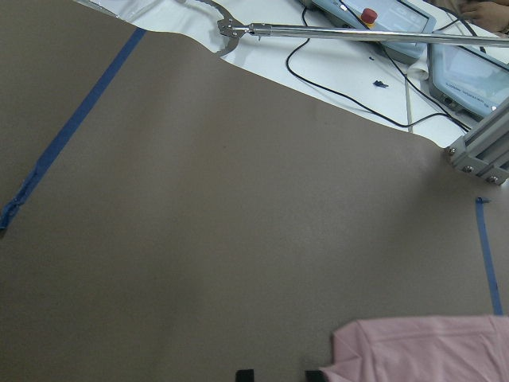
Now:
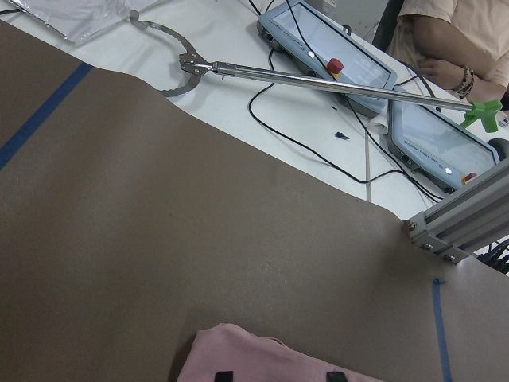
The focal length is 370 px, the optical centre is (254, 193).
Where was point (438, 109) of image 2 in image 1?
[482, 49]
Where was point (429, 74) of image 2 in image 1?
[472, 18]
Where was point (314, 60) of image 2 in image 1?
[347, 13]
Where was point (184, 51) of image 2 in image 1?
[222, 17]
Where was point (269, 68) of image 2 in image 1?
[303, 24]
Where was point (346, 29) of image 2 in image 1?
out of view
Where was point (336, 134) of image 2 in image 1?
[374, 83]
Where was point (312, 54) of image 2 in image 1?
[344, 7]
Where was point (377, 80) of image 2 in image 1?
[414, 26]
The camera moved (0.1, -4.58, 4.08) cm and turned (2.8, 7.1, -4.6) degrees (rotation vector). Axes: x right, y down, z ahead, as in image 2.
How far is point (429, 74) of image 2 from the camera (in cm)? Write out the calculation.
In image 1: (472, 18)
Lens distortion: small
Without the rotation = (472, 18) rotated by (-2.8, -7.1, 4.6) degrees = (422, 64)
Parallax in y = 64 - 74 = -10 px
Pixels from centre = 64 - 193 = -129 px
Depth = (focal length * move down - pixels from centre * move ahead) / parallax = (370 * (-4.58) - (-129) * 4.08) / (-10) = (-1694.6 - (-526.32)) / (-10) = -1168.28 / (-10) = 116.8 cm
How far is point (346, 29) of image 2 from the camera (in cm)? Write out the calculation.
In image 1: out of view, so can't triangulate
Estimated depth ~ 88.5 cm
